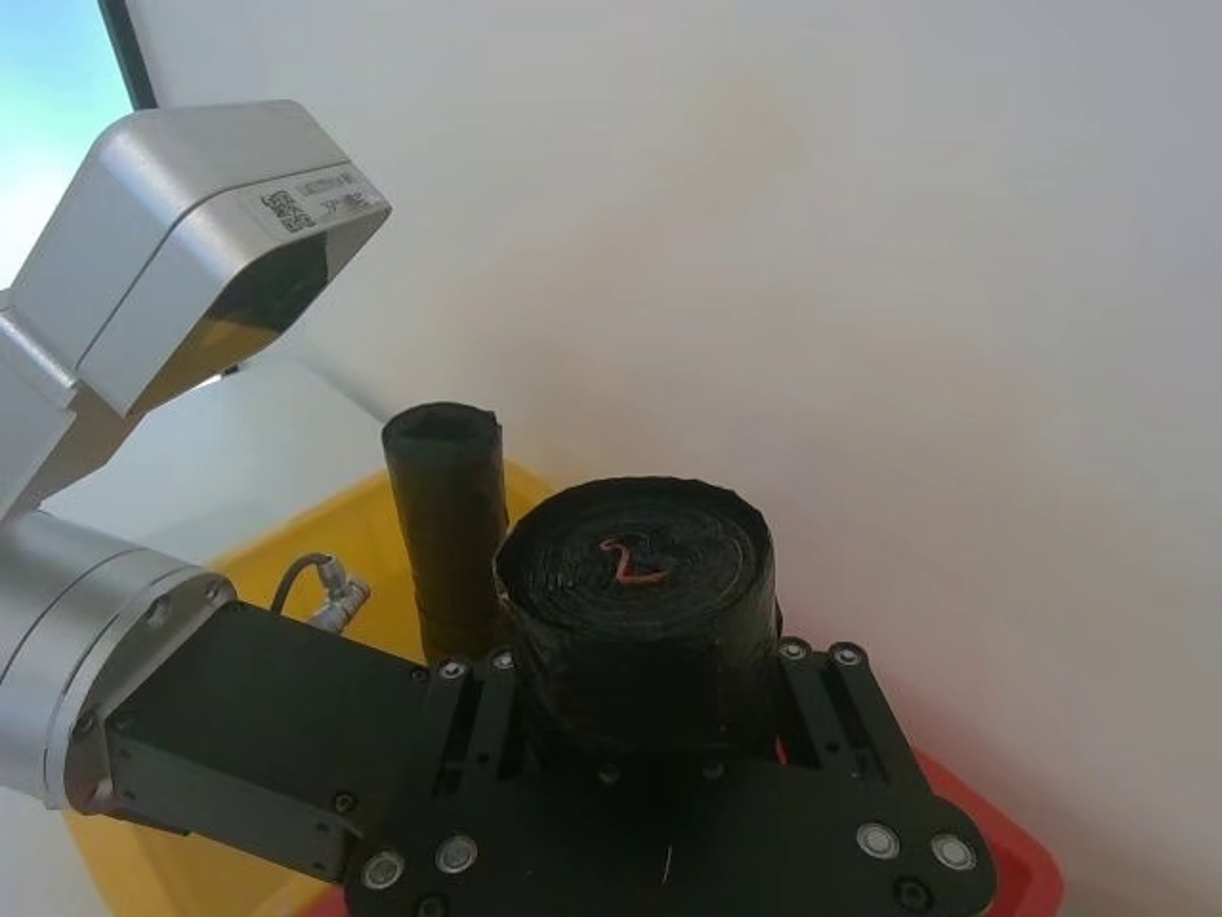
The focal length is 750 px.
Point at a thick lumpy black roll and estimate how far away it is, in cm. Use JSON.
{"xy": [634, 581], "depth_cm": 12.6}
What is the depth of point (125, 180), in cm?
9.7
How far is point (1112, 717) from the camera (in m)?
0.256
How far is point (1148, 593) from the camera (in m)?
0.230
